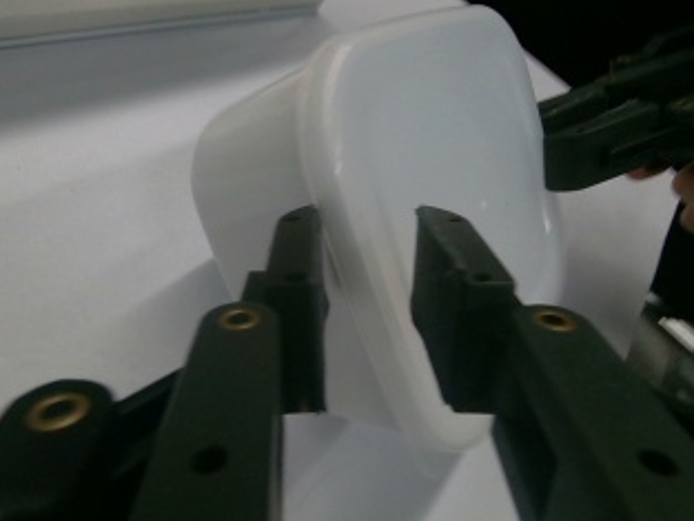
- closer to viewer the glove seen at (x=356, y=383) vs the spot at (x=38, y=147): no glove in view
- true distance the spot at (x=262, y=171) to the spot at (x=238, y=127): 0.019 m
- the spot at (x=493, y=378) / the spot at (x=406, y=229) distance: 0.052 m
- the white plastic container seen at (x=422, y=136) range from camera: 0.142 m
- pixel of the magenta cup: magenta cup not visible
